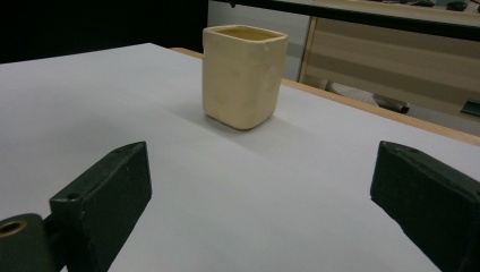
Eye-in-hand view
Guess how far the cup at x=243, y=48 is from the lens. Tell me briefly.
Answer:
The cup at x=243, y=48 lies at roughly 25.0 centimeters from the camera.
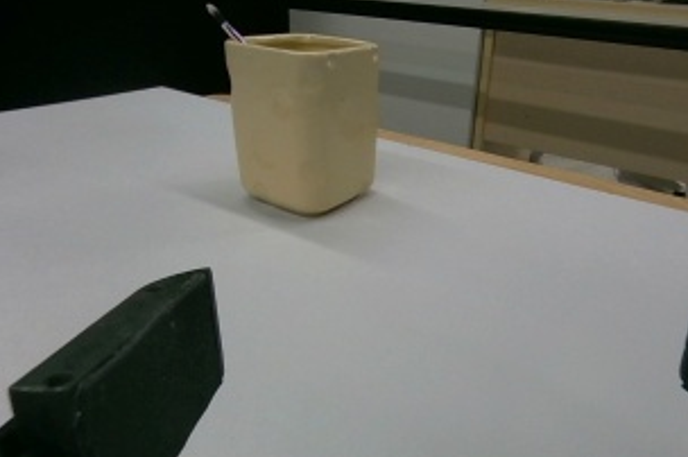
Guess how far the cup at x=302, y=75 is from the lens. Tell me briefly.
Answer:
The cup at x=302, y=75 lies at roughly 29.2 centimeters from the camera.
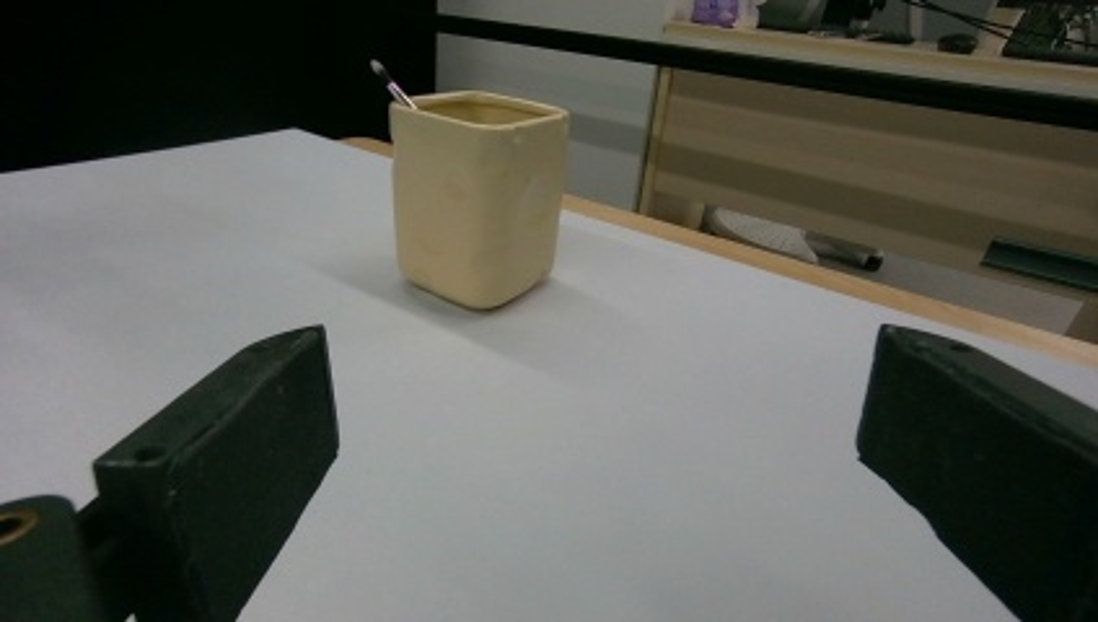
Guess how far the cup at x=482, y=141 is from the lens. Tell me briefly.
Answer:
The cup at x=482, y=141 lies at roughly 27.8 centimeters from the camera.
